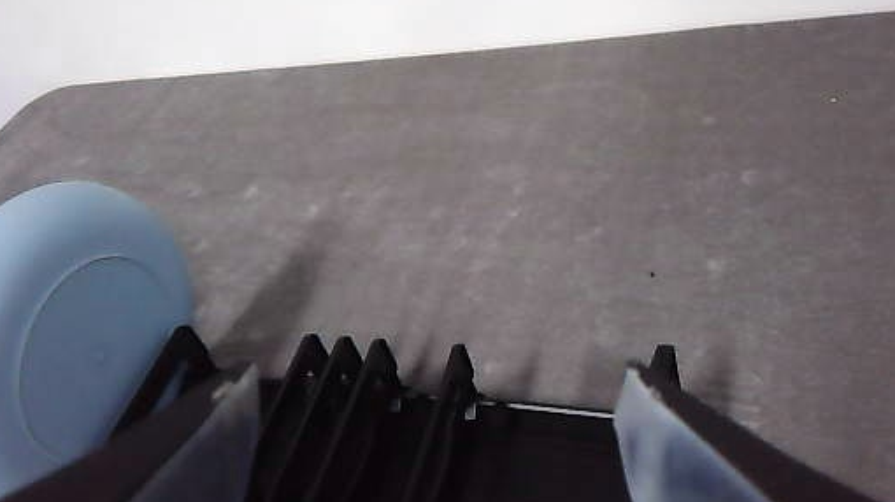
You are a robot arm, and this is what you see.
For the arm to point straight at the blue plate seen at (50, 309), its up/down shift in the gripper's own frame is 10.9 centimetres down.
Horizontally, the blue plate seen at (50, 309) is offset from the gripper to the left.
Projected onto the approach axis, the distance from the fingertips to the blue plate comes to 24.0 centimetres.
